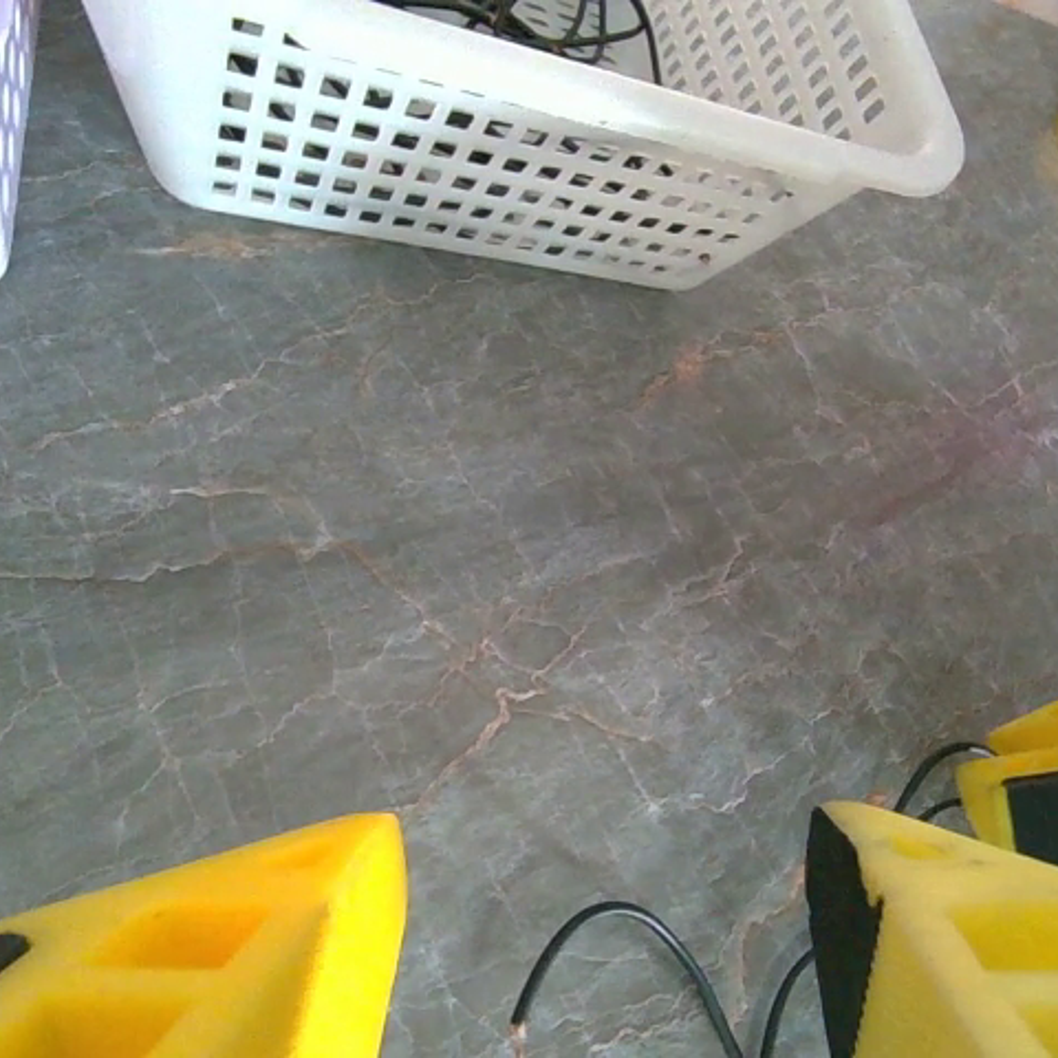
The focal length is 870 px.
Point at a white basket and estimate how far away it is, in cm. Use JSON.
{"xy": [558, 177], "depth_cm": 24.8}
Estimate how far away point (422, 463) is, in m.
0.262
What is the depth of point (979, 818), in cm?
26.6
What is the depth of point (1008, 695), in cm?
32.9
